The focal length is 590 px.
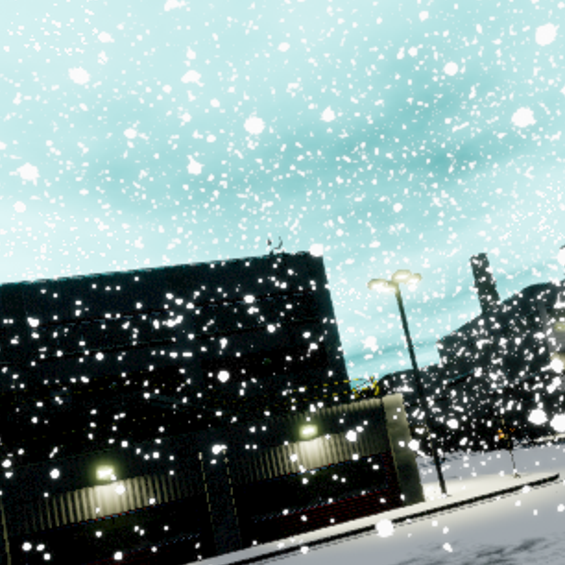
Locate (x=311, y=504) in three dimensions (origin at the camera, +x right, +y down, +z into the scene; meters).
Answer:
(1.26, 9.48, 23.98)

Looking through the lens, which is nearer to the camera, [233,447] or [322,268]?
[233,447]

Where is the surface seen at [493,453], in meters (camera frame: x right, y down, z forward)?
(19.75, 16.09, 51.13)

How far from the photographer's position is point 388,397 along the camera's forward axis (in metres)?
25.6

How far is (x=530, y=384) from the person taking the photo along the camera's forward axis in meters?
56.2

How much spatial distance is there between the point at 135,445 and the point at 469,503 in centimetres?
1336

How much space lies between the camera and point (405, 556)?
48.5 ft

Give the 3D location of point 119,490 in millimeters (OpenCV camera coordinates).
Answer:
(-3157, 4207, 11931)

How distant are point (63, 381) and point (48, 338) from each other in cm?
240

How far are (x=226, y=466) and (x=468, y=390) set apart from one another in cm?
5481

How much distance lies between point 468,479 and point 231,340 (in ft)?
49.6

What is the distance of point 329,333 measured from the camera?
34.6 meters

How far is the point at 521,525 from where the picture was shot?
15.0 meters

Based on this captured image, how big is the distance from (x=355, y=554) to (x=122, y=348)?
19780mm

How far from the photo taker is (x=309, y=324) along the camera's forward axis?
34.8 metres

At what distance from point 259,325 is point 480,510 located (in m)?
17.9

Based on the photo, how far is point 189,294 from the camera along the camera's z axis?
34515mm

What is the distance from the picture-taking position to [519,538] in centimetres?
1351

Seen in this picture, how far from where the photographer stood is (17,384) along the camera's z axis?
31613mm
